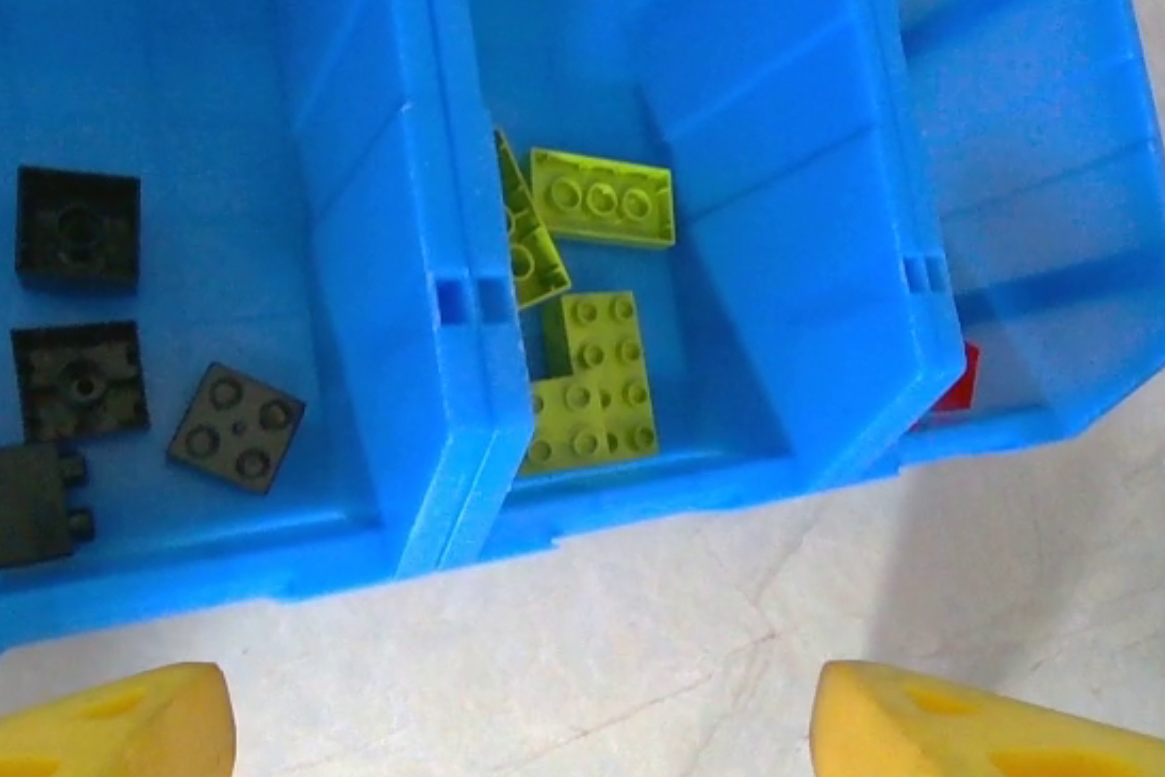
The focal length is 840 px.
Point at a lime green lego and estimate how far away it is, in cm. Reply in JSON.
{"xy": [591, 199], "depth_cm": 32.7}
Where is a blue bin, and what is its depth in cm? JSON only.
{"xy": [220, 39], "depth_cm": 28.6}
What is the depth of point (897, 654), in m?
0.384
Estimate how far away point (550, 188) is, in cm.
32.0
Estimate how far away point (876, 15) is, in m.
0.265
